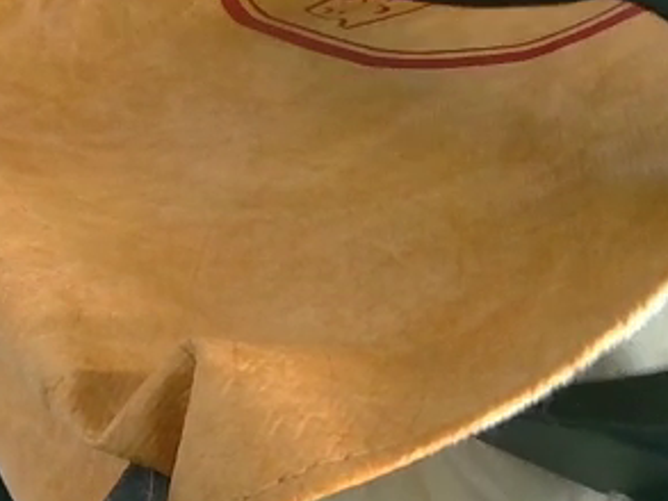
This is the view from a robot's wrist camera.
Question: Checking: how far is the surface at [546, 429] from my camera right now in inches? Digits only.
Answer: 10.3

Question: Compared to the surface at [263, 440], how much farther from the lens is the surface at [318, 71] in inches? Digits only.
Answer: 5.3

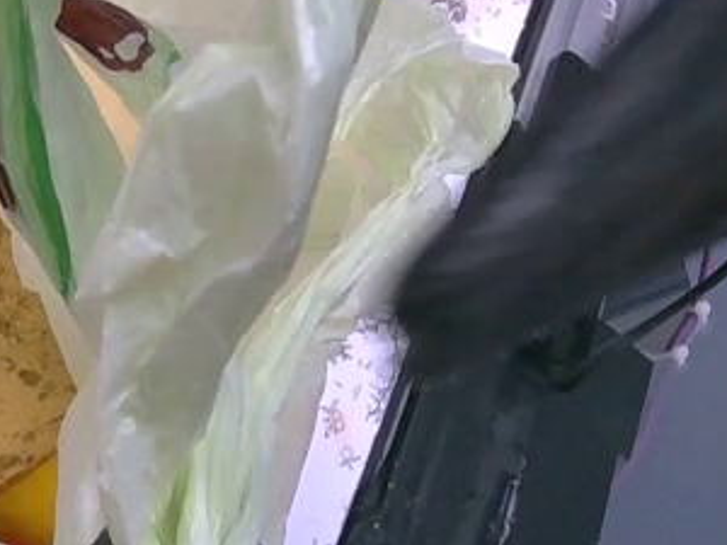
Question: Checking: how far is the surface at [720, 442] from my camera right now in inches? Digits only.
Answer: 21.9

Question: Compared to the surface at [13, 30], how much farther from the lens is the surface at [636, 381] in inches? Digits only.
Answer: 16.3

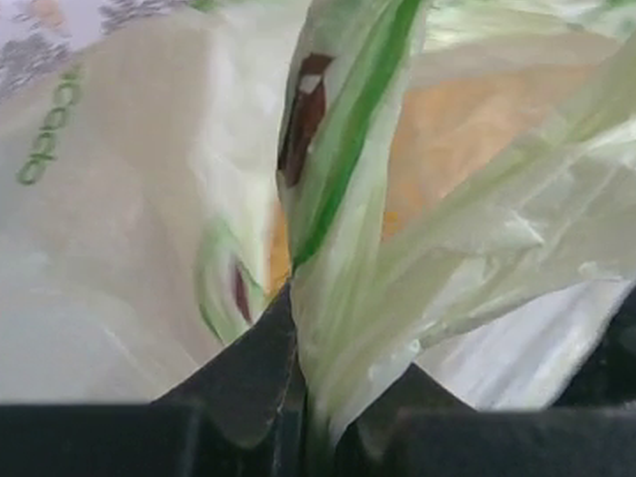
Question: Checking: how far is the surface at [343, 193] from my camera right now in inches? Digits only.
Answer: 3.4

